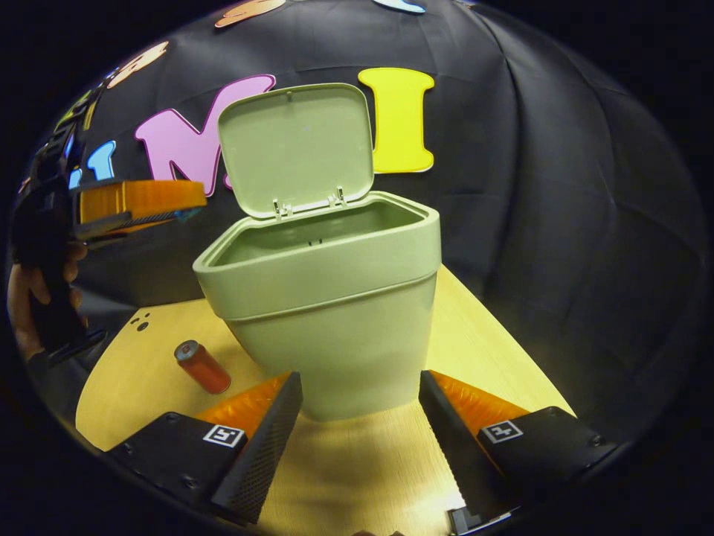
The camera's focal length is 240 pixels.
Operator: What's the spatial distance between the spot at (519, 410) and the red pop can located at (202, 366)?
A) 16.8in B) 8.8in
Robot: A
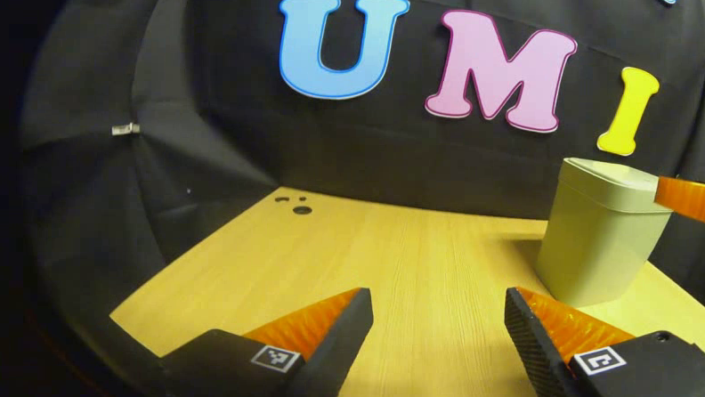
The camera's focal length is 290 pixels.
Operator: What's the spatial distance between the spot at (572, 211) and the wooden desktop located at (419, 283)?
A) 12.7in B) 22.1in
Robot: A
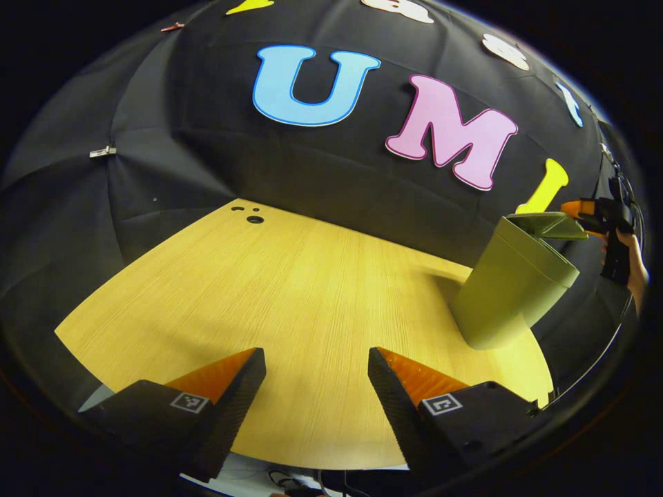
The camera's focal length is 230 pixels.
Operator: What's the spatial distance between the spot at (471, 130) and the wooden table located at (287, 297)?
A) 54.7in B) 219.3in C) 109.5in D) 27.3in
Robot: D
